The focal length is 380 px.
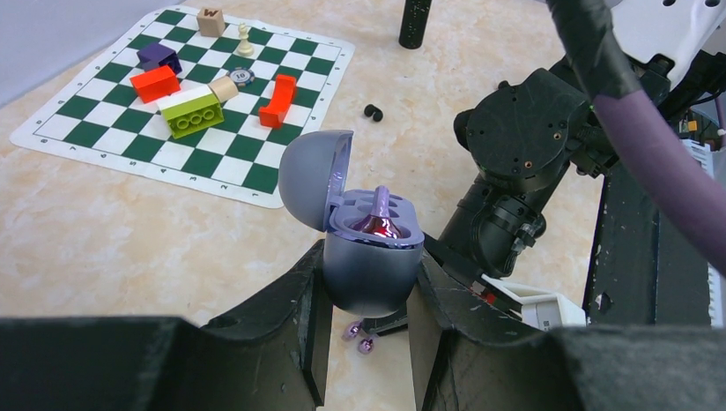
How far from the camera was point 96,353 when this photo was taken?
0.033 m

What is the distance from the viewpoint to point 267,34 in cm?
59.9

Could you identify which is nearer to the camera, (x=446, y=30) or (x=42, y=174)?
(x=42, y=174)

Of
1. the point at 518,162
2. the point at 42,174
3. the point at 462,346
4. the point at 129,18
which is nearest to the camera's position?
the point at 462,346

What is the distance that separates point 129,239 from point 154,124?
16.2 cm

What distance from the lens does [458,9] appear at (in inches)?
27.47

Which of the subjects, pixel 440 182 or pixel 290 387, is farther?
pixel 440 182

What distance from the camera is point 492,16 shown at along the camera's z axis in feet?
2.277

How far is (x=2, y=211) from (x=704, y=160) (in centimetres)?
85.2

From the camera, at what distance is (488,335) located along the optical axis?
6.4 cm

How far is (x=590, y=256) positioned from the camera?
41.9 cm

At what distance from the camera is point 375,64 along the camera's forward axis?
1.905ft

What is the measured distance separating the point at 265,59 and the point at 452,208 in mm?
354

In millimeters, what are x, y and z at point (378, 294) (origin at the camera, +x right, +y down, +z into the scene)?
(4, 23, 98)

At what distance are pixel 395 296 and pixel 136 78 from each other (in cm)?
51.9

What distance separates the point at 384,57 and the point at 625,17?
0.381 meters

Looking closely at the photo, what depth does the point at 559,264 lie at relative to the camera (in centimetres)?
40.8

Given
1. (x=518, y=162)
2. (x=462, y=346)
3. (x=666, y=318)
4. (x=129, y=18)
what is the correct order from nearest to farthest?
(x=462, y=346)
(x=518, y=162)
(x=666, y=318)
(x=129, y=18)

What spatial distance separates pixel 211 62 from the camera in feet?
1.802

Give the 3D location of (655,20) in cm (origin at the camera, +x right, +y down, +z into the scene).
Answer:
(19.4, -12.2, 24.6)

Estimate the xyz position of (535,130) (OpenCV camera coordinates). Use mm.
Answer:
(99, -43, 216)

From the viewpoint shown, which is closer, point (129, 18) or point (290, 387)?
point (290, 387)

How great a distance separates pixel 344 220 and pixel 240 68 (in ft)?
1.700
